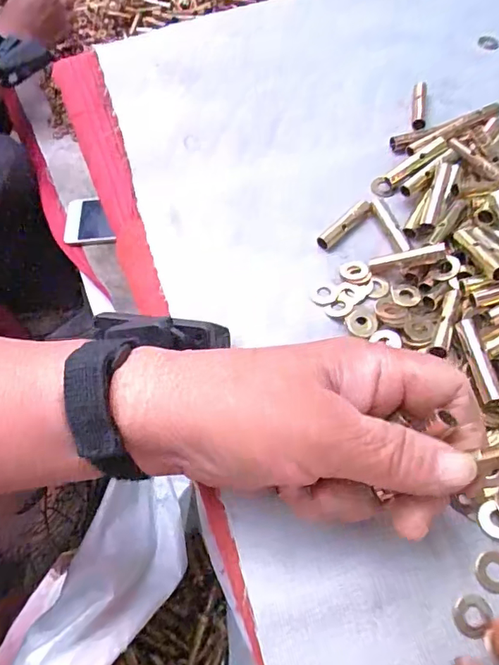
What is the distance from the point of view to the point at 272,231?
13.12 inches

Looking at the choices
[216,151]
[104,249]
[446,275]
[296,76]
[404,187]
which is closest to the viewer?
[446,275]

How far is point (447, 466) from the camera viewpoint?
0.179m

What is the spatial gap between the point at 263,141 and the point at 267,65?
8.6 cm

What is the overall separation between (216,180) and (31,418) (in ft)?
0.680

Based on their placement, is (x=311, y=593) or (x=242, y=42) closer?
(x=311, y=593)

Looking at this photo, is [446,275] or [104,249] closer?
[446,275]

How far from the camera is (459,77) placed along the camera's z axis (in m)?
0.400

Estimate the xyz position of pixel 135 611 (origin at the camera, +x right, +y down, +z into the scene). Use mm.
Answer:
(-83, 204, 364)

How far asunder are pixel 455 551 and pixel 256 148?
288 millimetres

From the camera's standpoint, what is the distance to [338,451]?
173mm

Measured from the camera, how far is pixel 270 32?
1.397 feet

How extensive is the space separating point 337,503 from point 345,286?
0.138 metres

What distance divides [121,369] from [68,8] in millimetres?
786

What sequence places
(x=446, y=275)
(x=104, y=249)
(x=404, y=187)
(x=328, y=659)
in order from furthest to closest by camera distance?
1. (x=104, y=249)
2. (x=404, y=187)
3. (x=446, y=275)
4. (x=328, y=659)

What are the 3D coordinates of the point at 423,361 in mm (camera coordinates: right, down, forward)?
(70, 11, 199)

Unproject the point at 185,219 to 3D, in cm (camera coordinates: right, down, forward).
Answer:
(-4.2, -7.5, 32.8)

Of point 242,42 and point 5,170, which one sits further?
point 5,170

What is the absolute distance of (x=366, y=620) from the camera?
212 millimetres

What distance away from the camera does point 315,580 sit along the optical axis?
0.717 ft

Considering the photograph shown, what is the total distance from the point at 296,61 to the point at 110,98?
156 millimetres

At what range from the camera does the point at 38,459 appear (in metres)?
0.218

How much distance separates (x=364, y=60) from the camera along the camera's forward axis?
413mm
